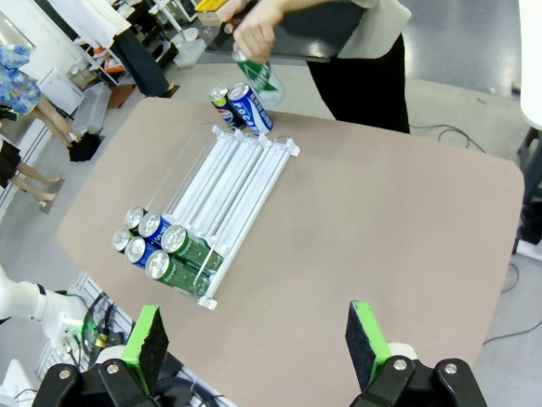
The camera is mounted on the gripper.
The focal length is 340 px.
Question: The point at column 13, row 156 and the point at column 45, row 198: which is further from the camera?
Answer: Between the point at column 13, row 156 and the point at column 45, row 198, the more distant from the lens is the point at column 45, row 198.

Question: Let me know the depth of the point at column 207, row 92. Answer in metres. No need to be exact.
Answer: Relative to the camera, the point at column 207, row 92 sits at a depth of 2.5 metres.

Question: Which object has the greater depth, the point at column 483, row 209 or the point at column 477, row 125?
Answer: Comparing the point at column 477, row 125 and the point at column 483, row 209, the more distant object is the point at column 477, row 125.

